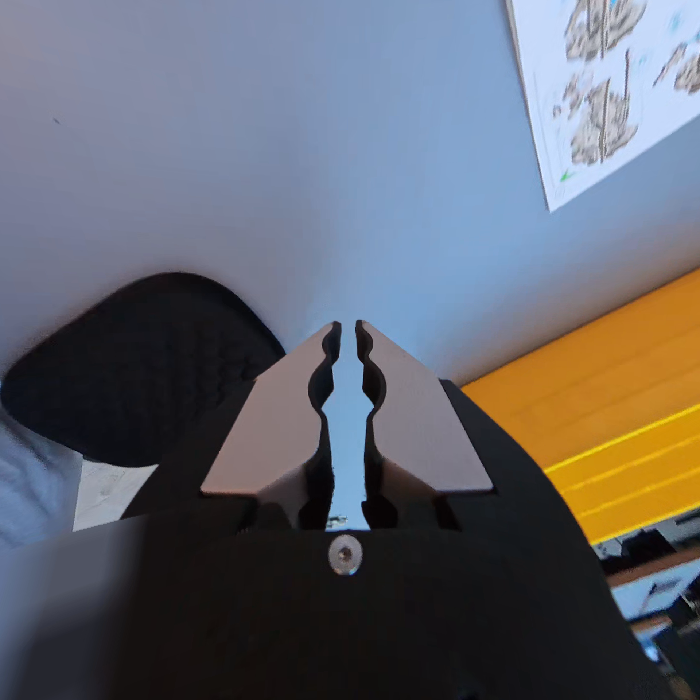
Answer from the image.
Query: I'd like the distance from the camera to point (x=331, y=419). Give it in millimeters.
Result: 282 mm
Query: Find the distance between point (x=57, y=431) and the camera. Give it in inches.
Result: 8.3 in
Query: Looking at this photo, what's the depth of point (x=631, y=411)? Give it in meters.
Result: 0.192 m
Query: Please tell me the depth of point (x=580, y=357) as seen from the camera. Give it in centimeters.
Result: 24.1 cm
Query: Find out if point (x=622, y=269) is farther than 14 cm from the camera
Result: Yes
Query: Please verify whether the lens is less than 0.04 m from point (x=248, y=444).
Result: No
